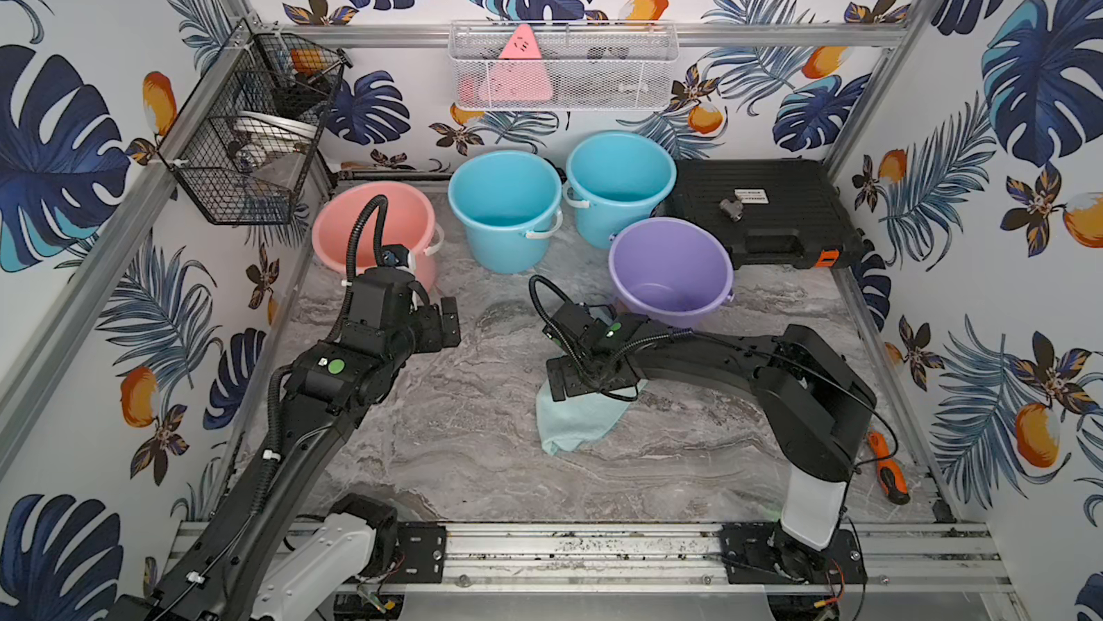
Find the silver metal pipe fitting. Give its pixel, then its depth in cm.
(734, 209), 107.5 cm
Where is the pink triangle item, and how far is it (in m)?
(518, 71), 0.942 m
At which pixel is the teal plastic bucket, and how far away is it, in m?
(500, 196), 1.028 m
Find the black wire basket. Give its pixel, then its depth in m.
(240, 153), 0.850 m
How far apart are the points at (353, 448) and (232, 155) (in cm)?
52.2
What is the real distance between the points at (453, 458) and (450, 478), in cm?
3.0
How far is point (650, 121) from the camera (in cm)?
112.2
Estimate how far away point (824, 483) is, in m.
0.51
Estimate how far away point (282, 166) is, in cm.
84.1
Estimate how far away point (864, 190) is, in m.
1.10
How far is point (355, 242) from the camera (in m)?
0.54
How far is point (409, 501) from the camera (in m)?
0.81
